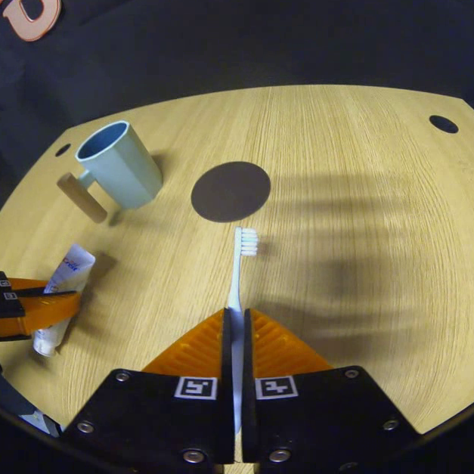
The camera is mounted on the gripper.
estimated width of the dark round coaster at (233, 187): 9 centimeters
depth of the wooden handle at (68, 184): 20 centimeters
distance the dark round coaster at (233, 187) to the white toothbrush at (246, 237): 11 centimeters
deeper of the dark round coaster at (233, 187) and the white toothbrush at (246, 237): the dark round coaster
